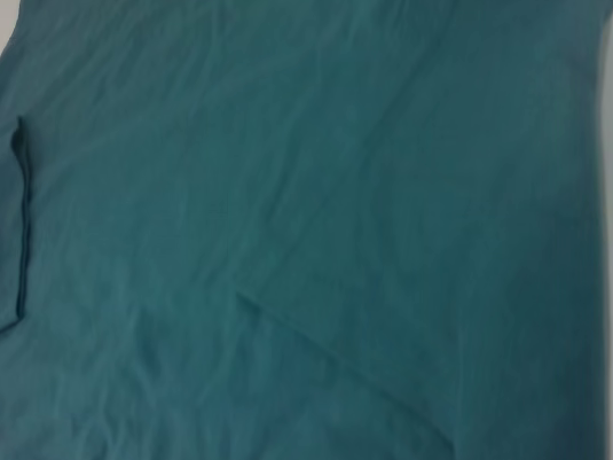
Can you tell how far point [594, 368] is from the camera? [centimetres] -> 21.4
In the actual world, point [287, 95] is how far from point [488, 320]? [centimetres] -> 17.2
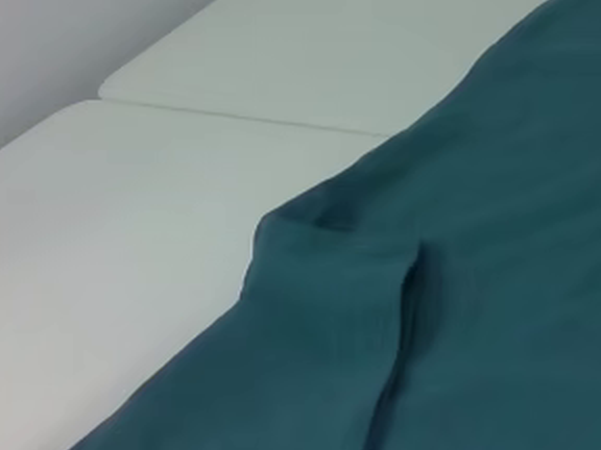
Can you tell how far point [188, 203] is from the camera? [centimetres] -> 68.4
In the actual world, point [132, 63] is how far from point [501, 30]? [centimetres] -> 33.3
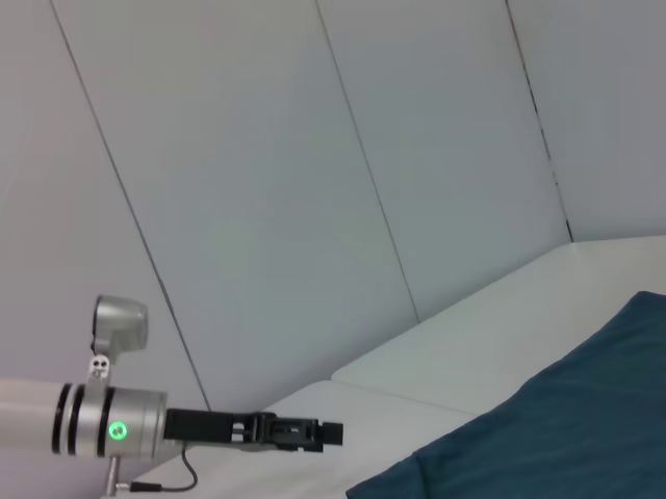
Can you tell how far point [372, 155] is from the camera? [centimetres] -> 105.8
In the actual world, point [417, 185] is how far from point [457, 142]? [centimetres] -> 11.8
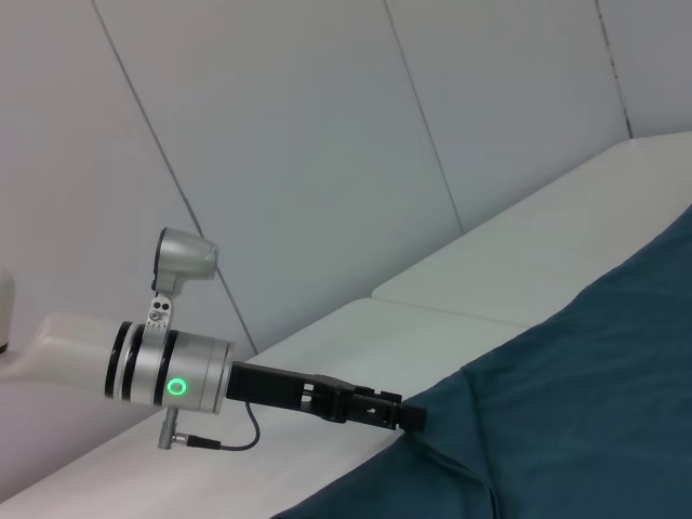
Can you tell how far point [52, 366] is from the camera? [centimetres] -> 43.3
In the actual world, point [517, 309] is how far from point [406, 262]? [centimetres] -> 34.9
